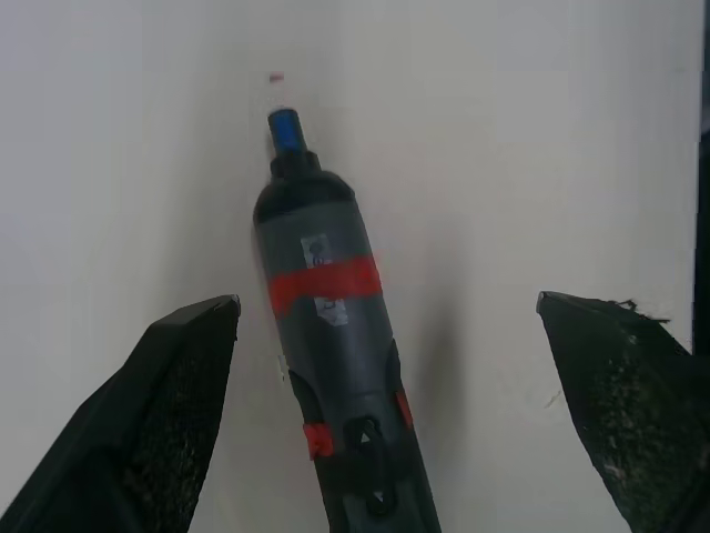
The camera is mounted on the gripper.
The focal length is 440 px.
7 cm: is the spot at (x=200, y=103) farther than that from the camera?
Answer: yep
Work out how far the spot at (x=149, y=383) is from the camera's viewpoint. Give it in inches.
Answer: 2.5 in
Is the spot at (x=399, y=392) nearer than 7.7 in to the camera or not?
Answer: yep
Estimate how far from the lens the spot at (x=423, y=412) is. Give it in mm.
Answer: 148 mm
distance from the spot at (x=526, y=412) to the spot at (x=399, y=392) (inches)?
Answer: 2.1 in
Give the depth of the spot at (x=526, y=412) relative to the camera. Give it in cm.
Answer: 14.9 cm
